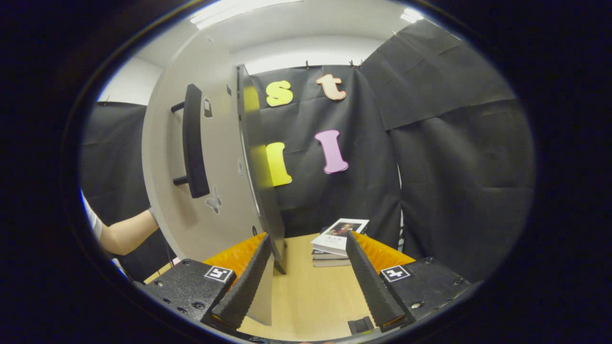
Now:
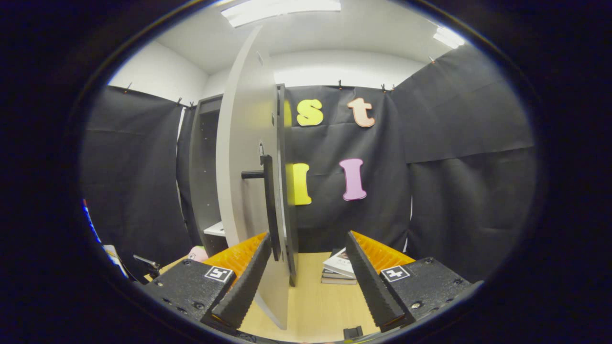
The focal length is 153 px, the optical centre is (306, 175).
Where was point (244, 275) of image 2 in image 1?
on the gripper
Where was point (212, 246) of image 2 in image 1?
hidden
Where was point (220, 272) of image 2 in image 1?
on the gripper
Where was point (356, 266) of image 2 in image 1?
on the gripper
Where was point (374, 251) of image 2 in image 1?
on the gripper
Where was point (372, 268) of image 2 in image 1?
on the gripper
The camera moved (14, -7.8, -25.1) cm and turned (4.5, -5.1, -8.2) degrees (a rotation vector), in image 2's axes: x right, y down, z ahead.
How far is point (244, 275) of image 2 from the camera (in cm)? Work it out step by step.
In image 1: it moves with the camera, so can't triangulate
Estimated depth ≈ 7.3 cm
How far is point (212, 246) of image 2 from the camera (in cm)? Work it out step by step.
In image 1: hidden, so can't triangulate
Estimated depth ≈ 48.8 cm
